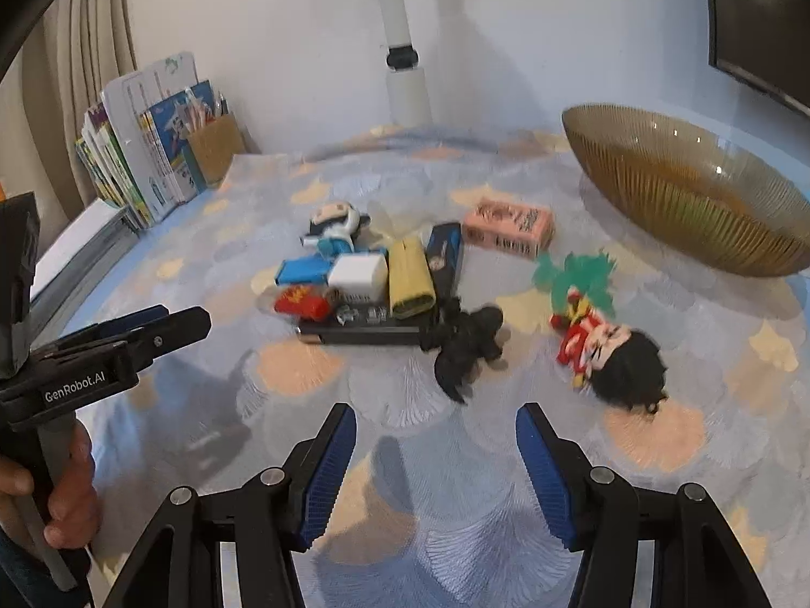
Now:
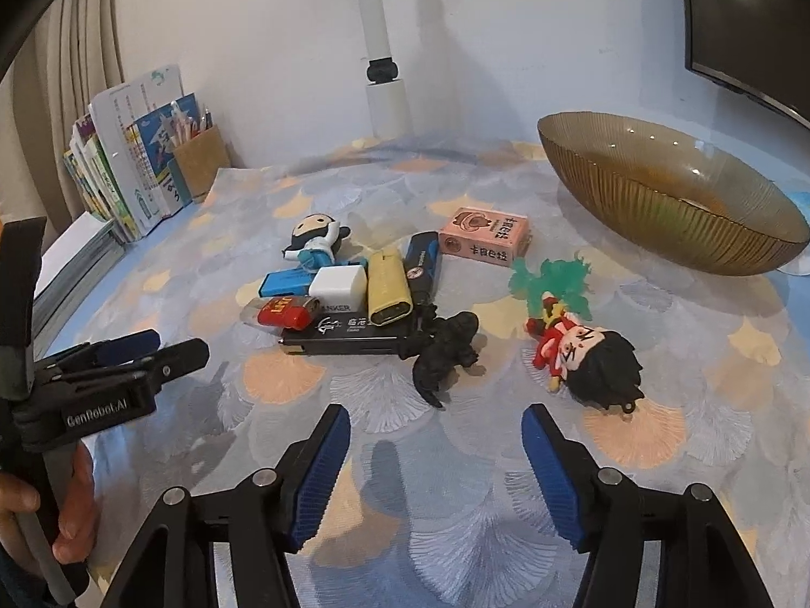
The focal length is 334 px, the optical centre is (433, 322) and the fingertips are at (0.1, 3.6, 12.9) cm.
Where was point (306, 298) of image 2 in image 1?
[325, 287]
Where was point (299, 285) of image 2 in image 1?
[317, 274]
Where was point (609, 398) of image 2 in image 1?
[633, 398]
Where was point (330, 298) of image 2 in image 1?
[350, 288]
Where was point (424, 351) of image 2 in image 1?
[447, 345]
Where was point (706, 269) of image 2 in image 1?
[728, 269]
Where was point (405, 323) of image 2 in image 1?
[428, 316]
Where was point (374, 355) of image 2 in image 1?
[395, 347]
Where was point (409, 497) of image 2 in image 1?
[427, 495]
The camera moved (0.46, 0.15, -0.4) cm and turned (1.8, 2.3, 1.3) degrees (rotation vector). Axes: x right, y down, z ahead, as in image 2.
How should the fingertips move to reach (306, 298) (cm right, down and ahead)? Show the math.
In image 1: (325, 287)
Lens distortion: small
Corrected for the turn = (325, 287) rotated by (-1.8, -2.3, -1.3) degrees = (310, 300)
Shift in x = 310 - 306 = 4 px, too small to triangulate
Depth ≈ 17.7 cm
Right of the camera ≈ -7.1 cm
Down from the camera ≈ -1.3 cm
Offset = (right, down, depth) - fingertips = (-7.1, -1.3, 17.7) - (0.1, 3.6, 12.9) = (-7.2, -4.9, 4.8) cm
Between the fingers? no
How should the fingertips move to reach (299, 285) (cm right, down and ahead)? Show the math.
In image 1: (317, 274)
Lens distortion: small
Corrected for the turn = (317, 274) rotated by (-1.8, -2.3, -1.3) degrees = (301, 287)
Shift in x = 301 - 299 = 2 px, too small to triangulate
Depth ≈ 21.0 cm
Right of the camera ≈ -9.0 cm
Down from the camera ≈ -2.4 cm
Offset = (right, down, depth) - fingertips = (-9.0, -2.4, 21.0) - (0.1, 3.6, 12.9) = (-9.1, -6.0, 8.1) cm
Between the fingers? no
